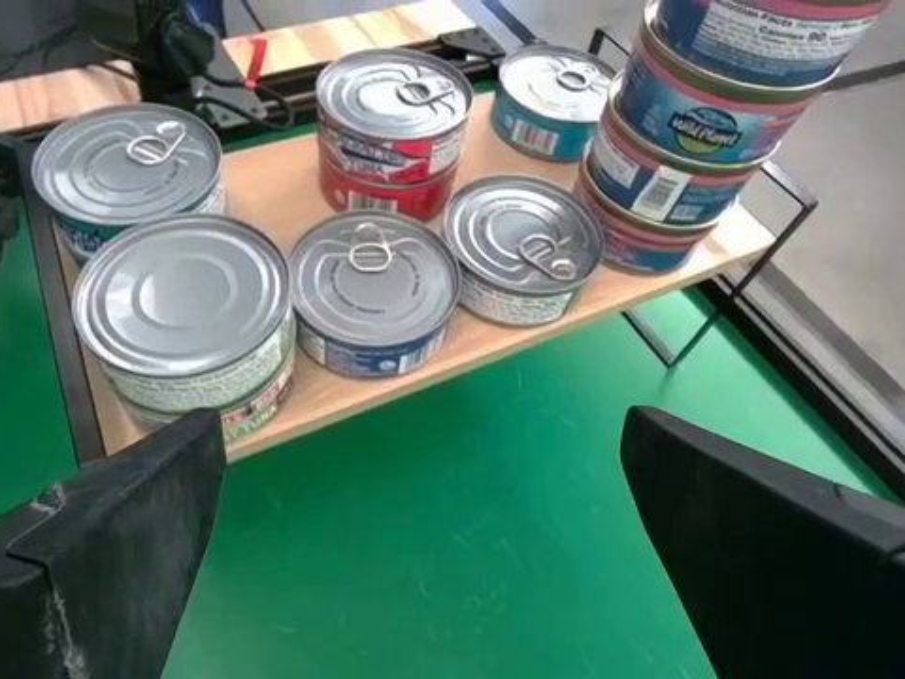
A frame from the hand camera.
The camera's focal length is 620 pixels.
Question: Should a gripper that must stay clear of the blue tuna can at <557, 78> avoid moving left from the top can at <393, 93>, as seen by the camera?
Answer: No.

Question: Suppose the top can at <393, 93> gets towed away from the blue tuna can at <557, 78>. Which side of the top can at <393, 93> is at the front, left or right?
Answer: Left.

